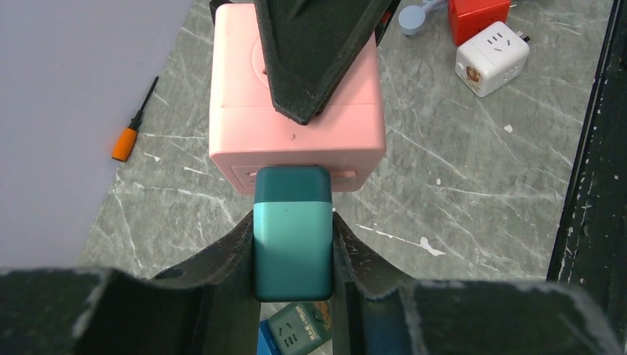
Prompt: In image coordinates where y increases downward, which object has the smaller y value: the pink cube-shaped socket block seen at (257, 140) or the teal plug?
Response: the pink cube-shaped socket block

Prompt: Which of the pink cube-shaped socket block seen at (257, 140) or the teal plug has the larger y coordinate if y increases upward in the image?
Response: the pink cube-shaped socket block

